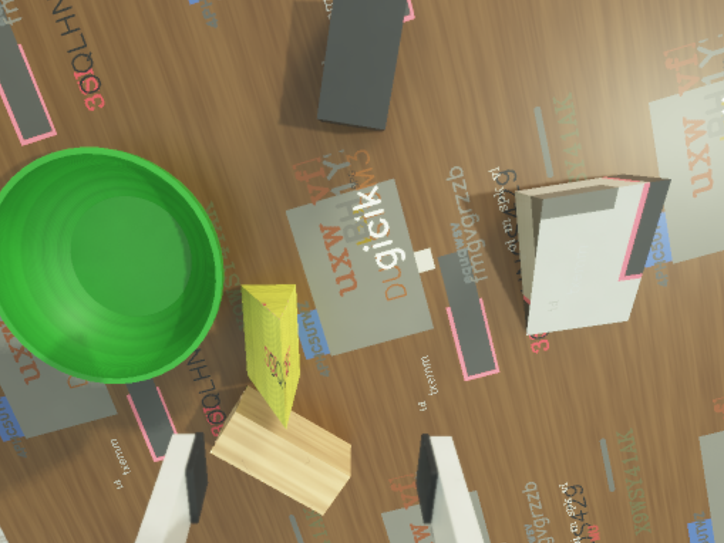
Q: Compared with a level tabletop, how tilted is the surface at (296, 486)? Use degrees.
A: ~0°
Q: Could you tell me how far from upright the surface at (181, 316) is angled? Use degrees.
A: ~44°
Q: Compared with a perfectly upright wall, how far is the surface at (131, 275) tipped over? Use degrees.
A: ~90°
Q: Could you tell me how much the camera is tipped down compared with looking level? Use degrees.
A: ~79°
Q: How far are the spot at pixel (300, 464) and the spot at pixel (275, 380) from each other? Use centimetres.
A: ~5 cm
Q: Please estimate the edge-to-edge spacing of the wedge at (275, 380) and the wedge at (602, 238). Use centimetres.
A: ~11 cm
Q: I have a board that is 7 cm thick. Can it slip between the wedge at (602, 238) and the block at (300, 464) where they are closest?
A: Yes
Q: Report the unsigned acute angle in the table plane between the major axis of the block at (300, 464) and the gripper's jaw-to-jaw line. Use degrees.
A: ~30°
